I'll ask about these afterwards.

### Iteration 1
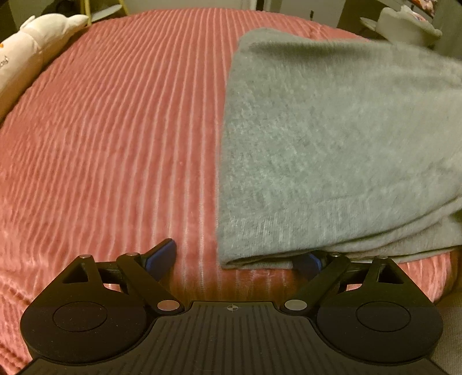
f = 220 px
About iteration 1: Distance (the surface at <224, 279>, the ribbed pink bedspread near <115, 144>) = 6.6 inches

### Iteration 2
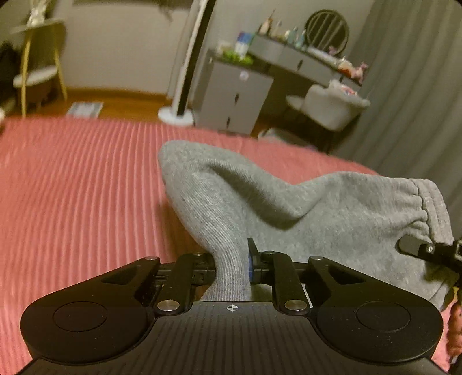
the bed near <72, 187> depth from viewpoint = 10.1 inches
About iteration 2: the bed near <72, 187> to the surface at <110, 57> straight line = 61.5 inches
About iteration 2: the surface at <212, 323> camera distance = 2.1 inches
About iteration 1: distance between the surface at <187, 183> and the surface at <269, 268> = 3.8 inches
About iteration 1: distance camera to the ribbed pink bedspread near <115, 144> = 7.7 inches
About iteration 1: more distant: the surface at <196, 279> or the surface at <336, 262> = the surface at <196, 279>
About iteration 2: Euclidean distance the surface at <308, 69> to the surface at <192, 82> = 31.9 inches
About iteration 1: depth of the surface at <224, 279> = 5.9 inches
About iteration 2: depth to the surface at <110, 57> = 48.2 inches
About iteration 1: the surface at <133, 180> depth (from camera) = 7.2 inches
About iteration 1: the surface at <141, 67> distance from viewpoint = 9.4 inches
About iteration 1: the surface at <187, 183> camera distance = 7.2 inches
